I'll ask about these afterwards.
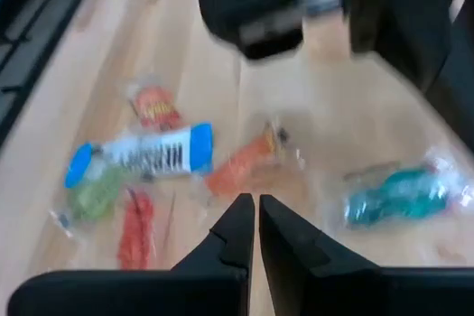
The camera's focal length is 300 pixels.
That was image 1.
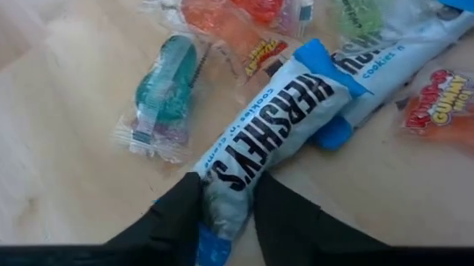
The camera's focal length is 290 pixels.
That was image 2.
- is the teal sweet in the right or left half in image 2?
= left
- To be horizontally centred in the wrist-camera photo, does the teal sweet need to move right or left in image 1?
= left
